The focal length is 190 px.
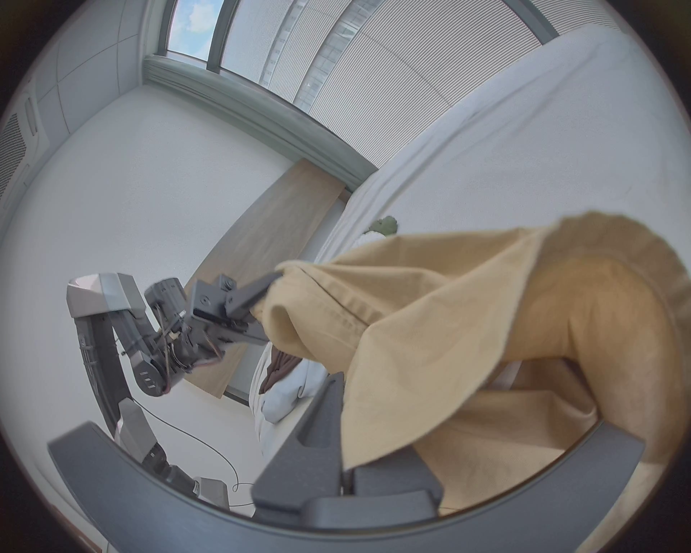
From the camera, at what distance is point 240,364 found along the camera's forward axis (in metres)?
0.725

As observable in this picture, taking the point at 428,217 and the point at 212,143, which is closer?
the point at 428,217

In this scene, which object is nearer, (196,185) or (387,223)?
(387,223)

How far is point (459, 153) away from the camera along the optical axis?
1.109 feet

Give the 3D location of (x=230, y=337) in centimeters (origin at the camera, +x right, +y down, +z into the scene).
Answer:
(-12.6, 6.6, 18.0)

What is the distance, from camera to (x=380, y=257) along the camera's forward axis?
17.3cm

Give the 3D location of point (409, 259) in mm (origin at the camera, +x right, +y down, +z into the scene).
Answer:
(60, -16, 165)

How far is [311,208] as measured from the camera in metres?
1.114

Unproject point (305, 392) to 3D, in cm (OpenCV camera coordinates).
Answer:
(-7.5, 21.8, 31.7)

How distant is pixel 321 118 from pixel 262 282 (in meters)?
1.373

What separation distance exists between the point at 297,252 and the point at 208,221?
1.715 ft

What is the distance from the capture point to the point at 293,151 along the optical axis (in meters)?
1.163

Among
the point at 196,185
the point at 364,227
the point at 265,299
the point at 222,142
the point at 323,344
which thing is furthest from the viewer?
the point at 222,142

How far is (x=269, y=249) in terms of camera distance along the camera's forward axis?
93.1 cm

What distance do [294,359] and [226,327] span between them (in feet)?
0.760

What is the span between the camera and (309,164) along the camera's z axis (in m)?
1.218

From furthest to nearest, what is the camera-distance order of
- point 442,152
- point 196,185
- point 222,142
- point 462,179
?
point 222,142, point 196,185, point 442,152, point 462,179

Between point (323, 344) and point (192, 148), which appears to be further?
point (192, 148)

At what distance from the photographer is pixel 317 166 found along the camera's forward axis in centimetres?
123.9

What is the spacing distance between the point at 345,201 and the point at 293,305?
1.363m

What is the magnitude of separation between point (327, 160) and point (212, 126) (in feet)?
3.109

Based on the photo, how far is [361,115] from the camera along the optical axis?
92.7 centimetres

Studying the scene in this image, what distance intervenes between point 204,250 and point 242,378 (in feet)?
2.113
